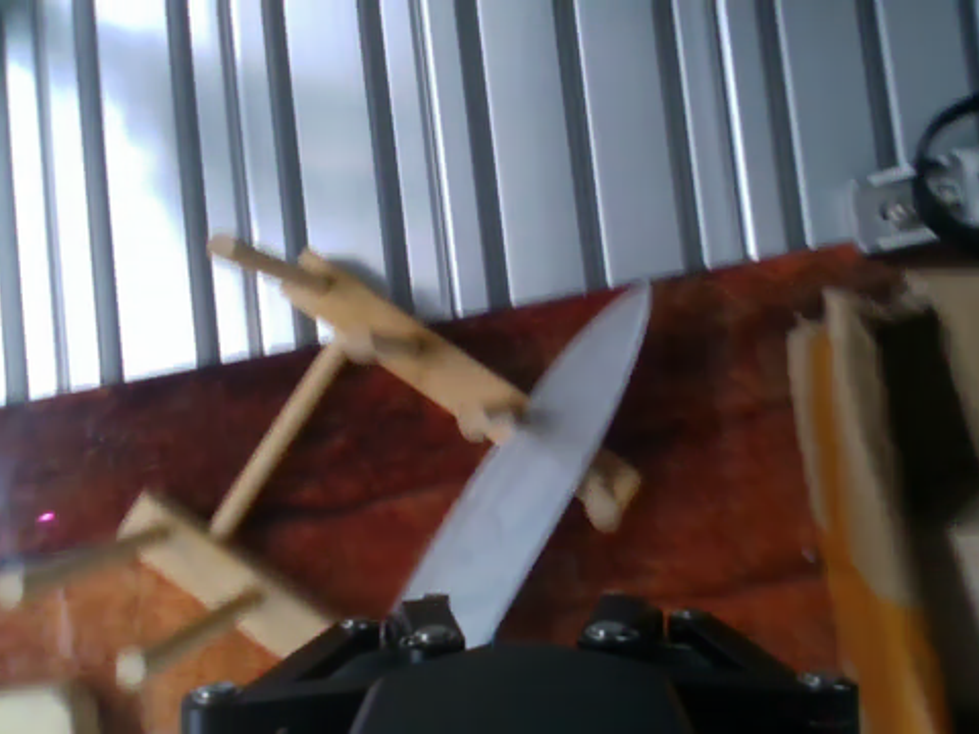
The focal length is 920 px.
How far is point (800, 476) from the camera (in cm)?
36.1
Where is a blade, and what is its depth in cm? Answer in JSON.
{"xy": [506, 510], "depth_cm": 33.7}
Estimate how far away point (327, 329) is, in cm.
37.5
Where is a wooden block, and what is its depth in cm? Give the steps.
Position in the image: (202, 567)
Edges: (204, 603), (239, 554)
Size in the image = √((239 − 204)² + (603 − 554)²) = 60 px
Physical size ≈ 2.4 cm
Distance from the camera = focal length × physical size / size in the image = 920 × 2.4 / 60 = 36.8 cm
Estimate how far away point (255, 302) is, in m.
0.377
